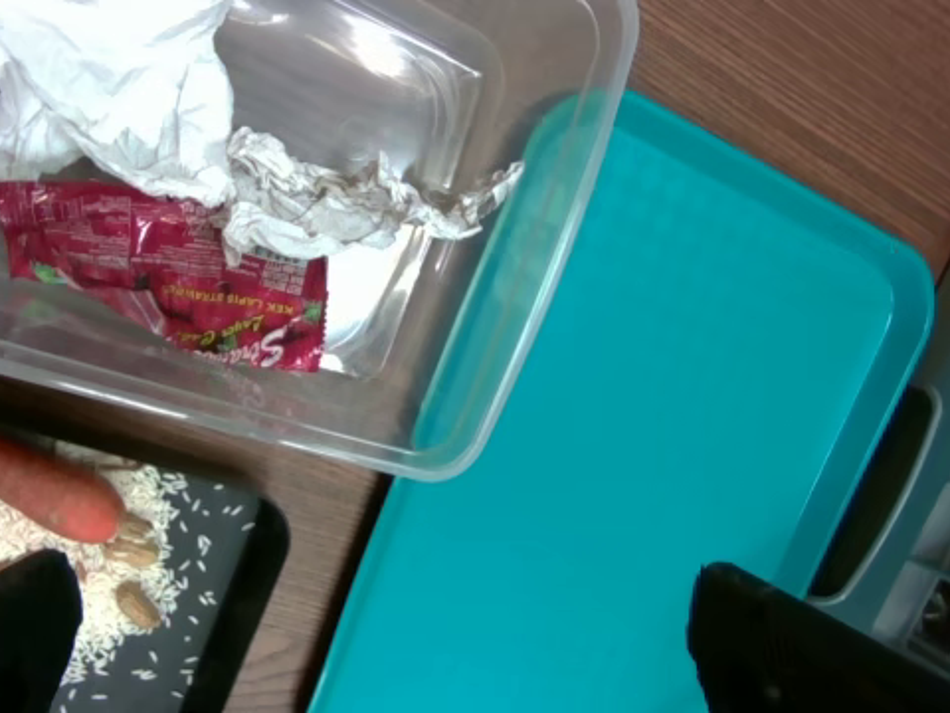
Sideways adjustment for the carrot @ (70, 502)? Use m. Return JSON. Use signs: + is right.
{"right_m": -0.132}

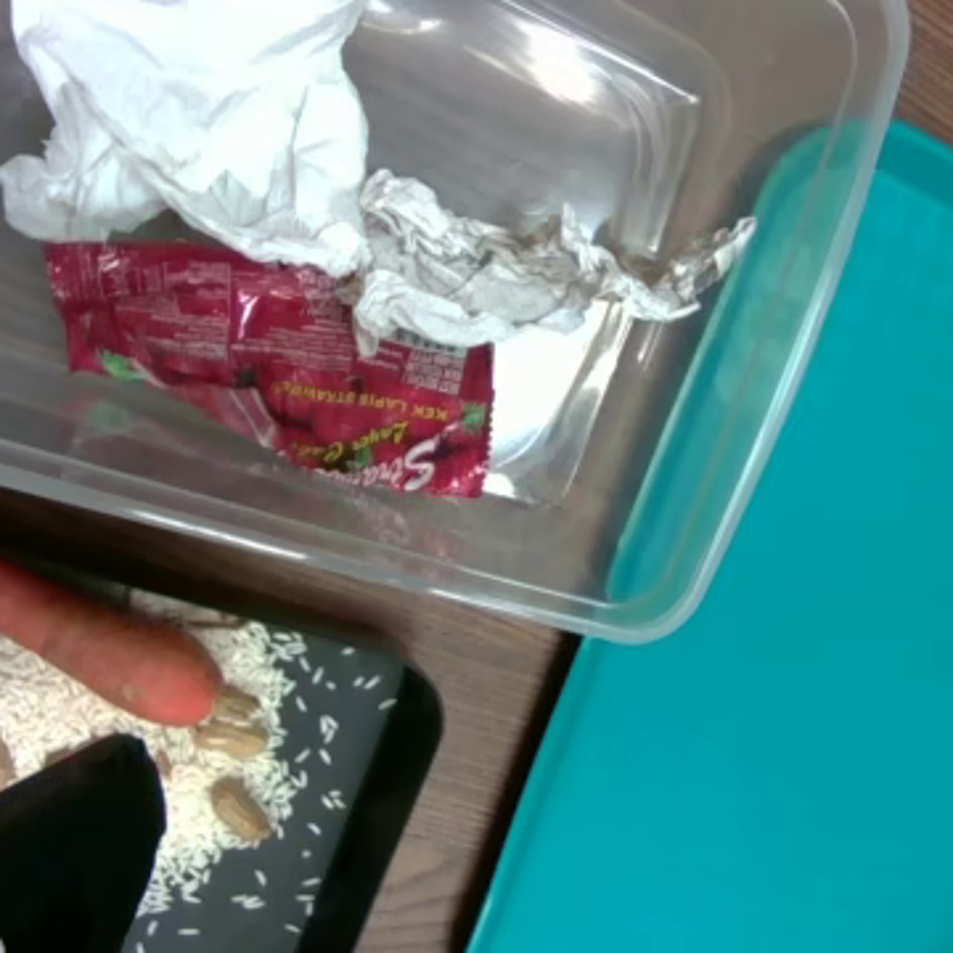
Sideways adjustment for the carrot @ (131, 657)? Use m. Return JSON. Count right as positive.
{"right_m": -0.138}

